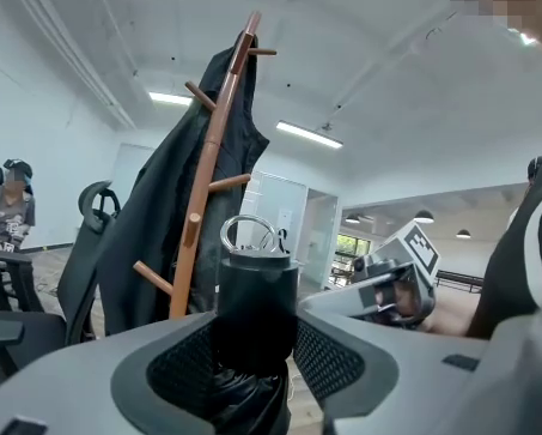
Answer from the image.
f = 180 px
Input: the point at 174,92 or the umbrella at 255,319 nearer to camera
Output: It looks like the umbrella at 255,319 is nearer.
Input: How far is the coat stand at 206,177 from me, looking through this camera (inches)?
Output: Looks like 13.0in.
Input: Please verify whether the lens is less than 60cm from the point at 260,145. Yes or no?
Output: Yes
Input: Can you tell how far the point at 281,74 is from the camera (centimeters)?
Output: Its depth is about 269.5cm.
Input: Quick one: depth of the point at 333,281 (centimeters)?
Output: It's 443.8cm away.
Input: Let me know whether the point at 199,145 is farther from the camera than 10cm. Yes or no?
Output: Yes
